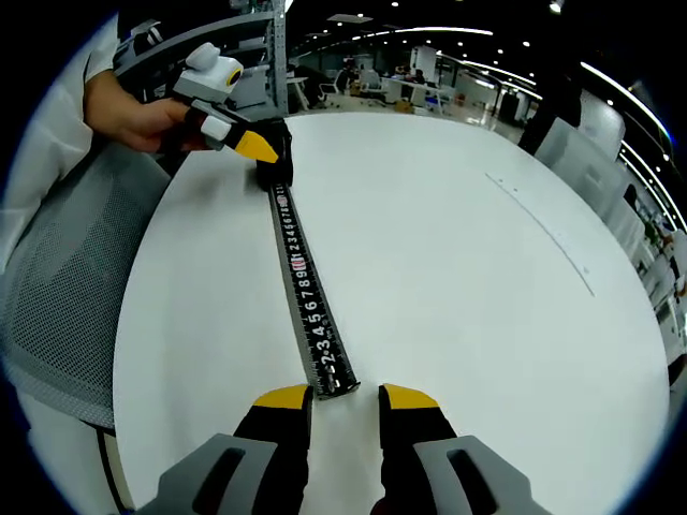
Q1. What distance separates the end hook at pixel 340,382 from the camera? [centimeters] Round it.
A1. Somewhere near 12 centimeters.

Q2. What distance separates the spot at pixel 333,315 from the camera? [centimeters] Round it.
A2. Somewhere near 16 centimeters.

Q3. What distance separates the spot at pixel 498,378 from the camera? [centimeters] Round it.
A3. Somewhere near 13 centimeters.

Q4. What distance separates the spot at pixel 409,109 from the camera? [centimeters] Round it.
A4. Somewhere near 338 centimeters.

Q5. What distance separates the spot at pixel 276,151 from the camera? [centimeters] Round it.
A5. Somewhere near 24 centimeters.

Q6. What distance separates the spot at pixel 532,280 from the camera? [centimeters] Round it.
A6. Somewhere near 19 centimeters.

